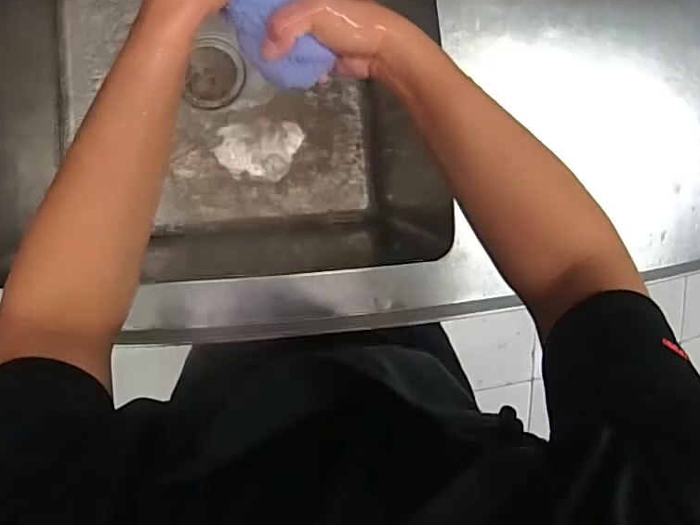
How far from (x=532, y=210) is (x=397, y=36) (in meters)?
0.155

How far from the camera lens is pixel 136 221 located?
354mm

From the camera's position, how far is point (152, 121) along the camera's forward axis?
0.338 metres

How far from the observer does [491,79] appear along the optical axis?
576 millimetres

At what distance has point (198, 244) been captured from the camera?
2.953 ft

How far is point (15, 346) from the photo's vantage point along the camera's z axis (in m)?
0.314

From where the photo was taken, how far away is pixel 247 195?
890mm

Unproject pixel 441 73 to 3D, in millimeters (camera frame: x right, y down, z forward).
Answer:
(68, -132, 391)

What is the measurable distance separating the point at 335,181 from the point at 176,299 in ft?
1.072

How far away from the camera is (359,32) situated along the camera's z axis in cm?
37.5

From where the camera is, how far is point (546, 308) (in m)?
0.389

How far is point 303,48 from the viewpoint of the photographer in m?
0.380

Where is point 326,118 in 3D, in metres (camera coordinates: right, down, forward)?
(-0.036, -0.229, 0.893)

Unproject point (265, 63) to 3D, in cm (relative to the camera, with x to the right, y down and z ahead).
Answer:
(-5.8, -13.9, 38.2)
